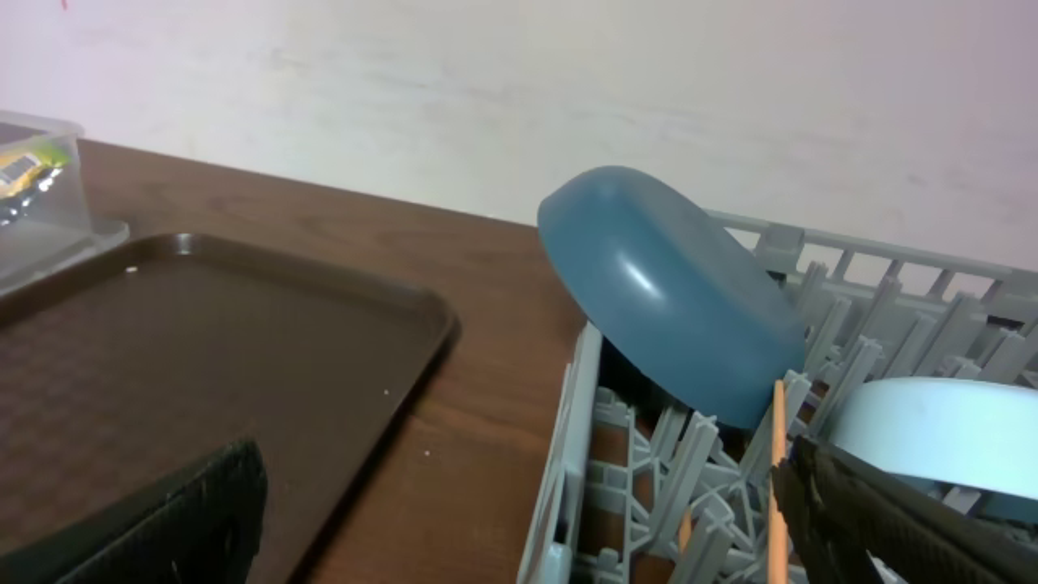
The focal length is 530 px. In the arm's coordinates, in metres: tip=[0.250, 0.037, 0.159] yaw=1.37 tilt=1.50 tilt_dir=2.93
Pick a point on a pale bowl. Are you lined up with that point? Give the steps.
Pale bowl: pixel (939, 430)
Where the gripper would land if lowered straight down: below the picture
Gap right in the picture ≈ 0.190 m
Gap up in the picture ≈ 0.104 m
Picture right, in the arm's axes = (cos(yaw), sin(yaw)) = (cos(1.37), sin(1.37)) = (0.199, 0.980)
Picture up, in the arm's axes = (-sin(yaw), cos(yaw)) = (-0.980, 0.199)
Move = gap right * picture right + gap up * picture up = 0.190 * (0.199, 0.980) + 0.104 * (-0.980, 0.199) = (-0.064, 0.207) m
Target = tip + move = (0.250, 0.037) + (-0.064, 0.207) = (0.186, 0.244) m
Length of the move = sqrt((-0.064)^2 + 0.207^2) = 0.217 m
Lined up (within 0.02 m)? 0.217 >= 0.02, so no
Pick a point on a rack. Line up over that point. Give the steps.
Rack: pixel (651, 471)
Where the gripper would land if lowered straight down: below the picture
Gap right in the picture ≈ 0.096 m
Gap up in the picture ≈ 0.158 m
Picture right, in the arm's axes = (cos(yaw), sin(yaw)) = (cos(1.37), sin(1.37)) = (0.199, 0.980)
Picture up, in the arm's axes = (-sin(yaw), cos(yaw)) = (-0.980, 0.199)
Move = gap right * picture right + gap up * picture up = 0.096 * (0.199, 0.980) + 0.158 * (-0.980, 0.199) = (-0.136, 0.126) m
Target = tip + move = (0.250, 0.037) + (-0.136, 0.126) = (0.114, 0.163) m
Length of the move = sqrt((-0.136)^2 + 0.126^2) = 0.185 m
Lined up before moving (within 0.02 m)? 0.185 >= 0.02, so no
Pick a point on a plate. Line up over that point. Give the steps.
Plate: pixel (665, 300)
Where the gripper would land if lowered straight down: below the picture
Gap right in the picture ≈ 0.080 m
Gap up in the picture ≈ 0.166 m
Picture right, in the arm's axes = (cos(yaw), sin(yaw)) = (cos(1.37), sin(1.37)) = (0.199, 0.980)
Picture up, in the arm's axes = (-sin(yaw), cos(yaw)) = (-0.980, 0.199)
Move = gap right * picture right + gap up * picture up = 0.080 * (0.199, 0.980) + 0.166 * (-0.980, 0.199) = (-0.147, 0.111) m
Target = tip + move = (0.250, 0.037) + (-0.147, 0.111) = (0.103, 0.148) m
Length of the move = sqrt((-0.147)^2 + 0.111^2) = 0.184 m
Lined up before moving (within 0.02 m)? 0.184 >= 0.02, so no
